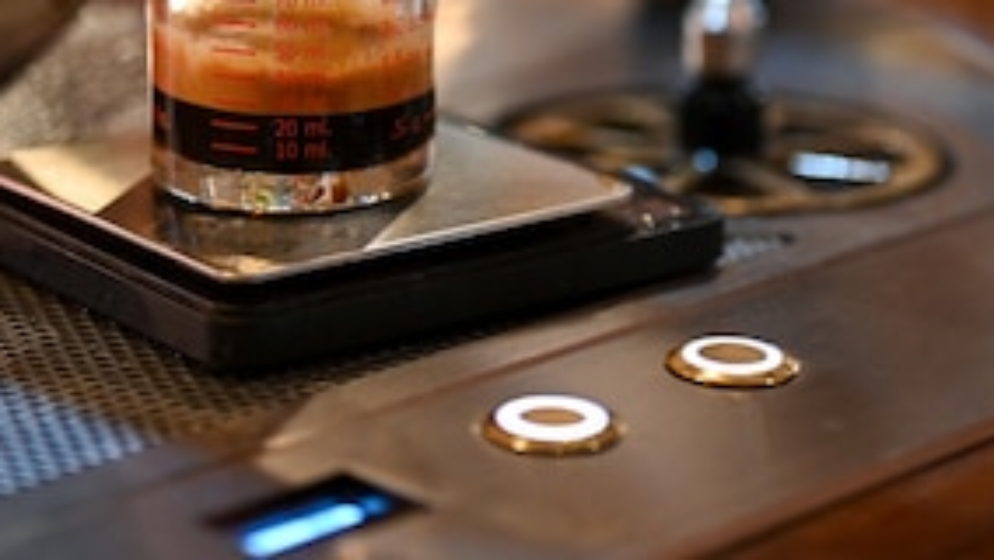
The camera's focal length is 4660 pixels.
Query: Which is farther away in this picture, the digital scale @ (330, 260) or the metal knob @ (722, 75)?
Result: metal knob
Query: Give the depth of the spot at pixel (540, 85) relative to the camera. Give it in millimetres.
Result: 1072
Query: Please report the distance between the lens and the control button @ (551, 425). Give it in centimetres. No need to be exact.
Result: 83
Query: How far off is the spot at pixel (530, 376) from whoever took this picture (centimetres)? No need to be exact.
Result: 86
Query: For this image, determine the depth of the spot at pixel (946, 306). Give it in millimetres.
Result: 900
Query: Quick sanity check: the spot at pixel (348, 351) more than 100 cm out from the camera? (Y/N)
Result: N
